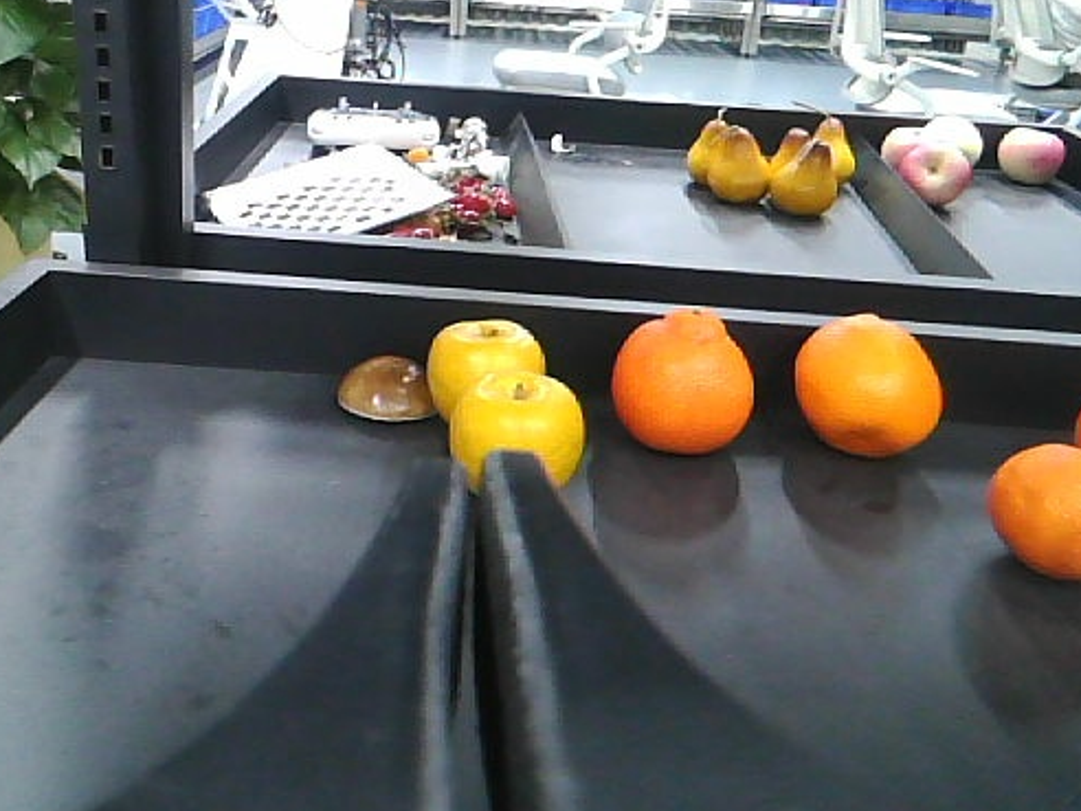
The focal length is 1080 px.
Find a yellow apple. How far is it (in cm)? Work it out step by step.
Pixel: (510, 412)
Edge pixels: (451, 430), (583, 430)
Size in pixels = 583 - 451 = 132 px
Real size ~ 8.0 cm
Distance from the camera = focal length * real size / size in pixels = 1080 * 8.0 / 132 = 65.5 cm
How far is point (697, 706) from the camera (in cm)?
7.3
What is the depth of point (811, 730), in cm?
50.6
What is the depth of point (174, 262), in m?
0.87
